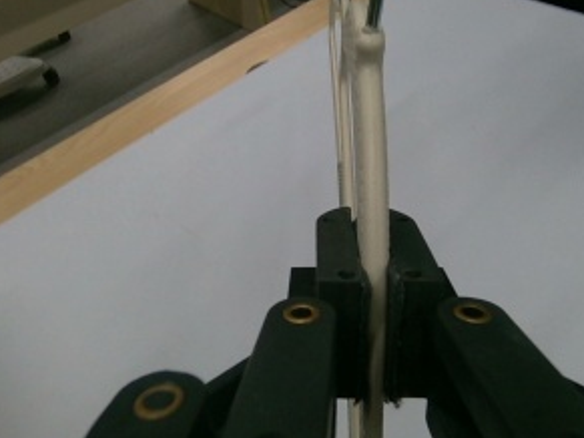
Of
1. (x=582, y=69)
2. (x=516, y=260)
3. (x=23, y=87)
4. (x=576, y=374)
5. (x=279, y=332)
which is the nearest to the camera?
(x=279, y=332)

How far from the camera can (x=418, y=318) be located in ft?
0.246

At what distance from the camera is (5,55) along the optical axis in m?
1.215

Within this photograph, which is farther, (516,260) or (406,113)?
(406,113)

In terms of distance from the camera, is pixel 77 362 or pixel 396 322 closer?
pixel 396 322

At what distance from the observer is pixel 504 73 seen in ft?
1.245

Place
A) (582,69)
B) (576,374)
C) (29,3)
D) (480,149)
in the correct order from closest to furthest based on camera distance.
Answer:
(576,374)
(480,149)
(582,69)
(29,3)

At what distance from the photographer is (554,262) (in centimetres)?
26.2

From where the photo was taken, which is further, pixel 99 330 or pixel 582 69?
pixel 582 69

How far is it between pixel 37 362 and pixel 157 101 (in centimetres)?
29.4

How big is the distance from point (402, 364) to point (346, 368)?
0.010 m

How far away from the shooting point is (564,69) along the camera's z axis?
1.209ft

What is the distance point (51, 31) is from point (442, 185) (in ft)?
4.314

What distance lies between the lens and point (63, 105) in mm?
1603

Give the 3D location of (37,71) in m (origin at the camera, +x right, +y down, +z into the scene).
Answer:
(-0.926, -0.538, 1.635)

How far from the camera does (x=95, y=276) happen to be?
0.321 metres

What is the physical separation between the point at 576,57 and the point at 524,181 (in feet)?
0.542

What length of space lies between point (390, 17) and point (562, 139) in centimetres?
24.0

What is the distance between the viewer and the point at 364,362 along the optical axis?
0.264ft

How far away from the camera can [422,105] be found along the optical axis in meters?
0.373

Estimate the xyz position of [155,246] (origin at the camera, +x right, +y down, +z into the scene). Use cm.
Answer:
(-10.0, 2.0, 32.9)

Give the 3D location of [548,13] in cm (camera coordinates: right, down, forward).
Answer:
(26.1, -20.9, 42.4)

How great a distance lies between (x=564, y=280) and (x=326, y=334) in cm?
24.8
